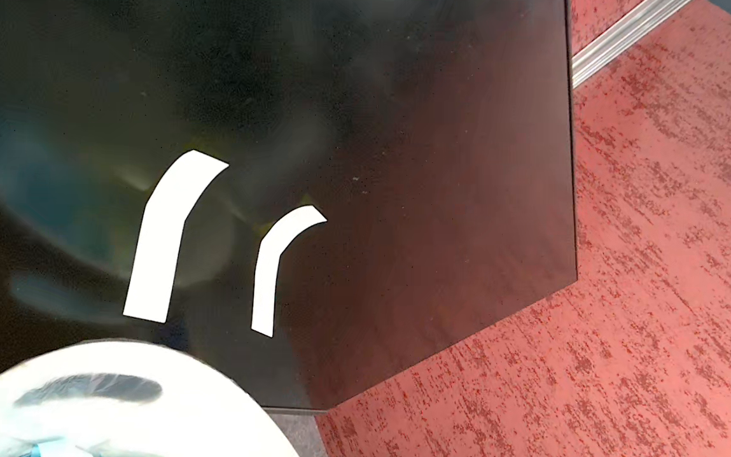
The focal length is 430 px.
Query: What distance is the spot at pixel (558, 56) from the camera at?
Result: about 0.223m
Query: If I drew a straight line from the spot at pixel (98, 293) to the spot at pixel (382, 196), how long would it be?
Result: about 0.159m
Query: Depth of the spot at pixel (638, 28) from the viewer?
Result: about 0.890m
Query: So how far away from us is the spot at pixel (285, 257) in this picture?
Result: about 0.246m
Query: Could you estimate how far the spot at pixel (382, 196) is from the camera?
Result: about 0.243m
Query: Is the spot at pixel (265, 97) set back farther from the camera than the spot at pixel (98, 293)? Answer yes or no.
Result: no
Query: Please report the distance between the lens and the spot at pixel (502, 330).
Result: about 0.845m
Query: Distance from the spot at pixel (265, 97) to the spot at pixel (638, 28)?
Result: about 0.912m
